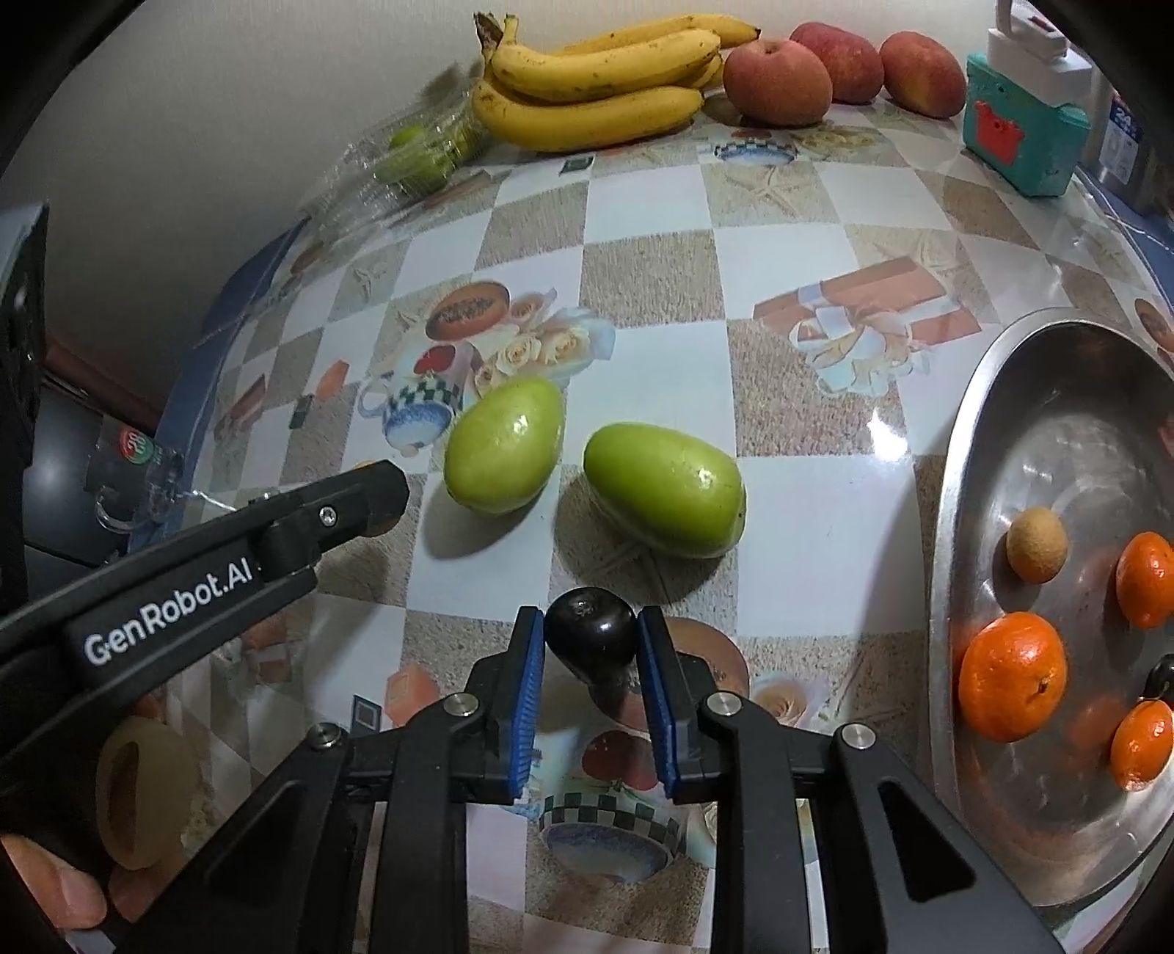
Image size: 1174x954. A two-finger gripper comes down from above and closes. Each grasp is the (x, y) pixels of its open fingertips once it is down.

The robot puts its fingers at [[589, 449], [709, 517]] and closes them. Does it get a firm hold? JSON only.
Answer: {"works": false, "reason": "finger_hits_object"}

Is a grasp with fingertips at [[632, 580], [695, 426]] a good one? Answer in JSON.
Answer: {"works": true}

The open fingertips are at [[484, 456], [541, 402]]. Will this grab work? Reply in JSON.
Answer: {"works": false, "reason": "too_narrow"}

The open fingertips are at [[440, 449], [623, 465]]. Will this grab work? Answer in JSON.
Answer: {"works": false, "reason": "blocked"}

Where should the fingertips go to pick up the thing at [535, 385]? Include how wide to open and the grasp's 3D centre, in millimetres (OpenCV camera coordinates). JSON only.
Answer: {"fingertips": [[525, 361], [525, 573]], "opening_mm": 90, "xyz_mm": [-23, -19, 170]}

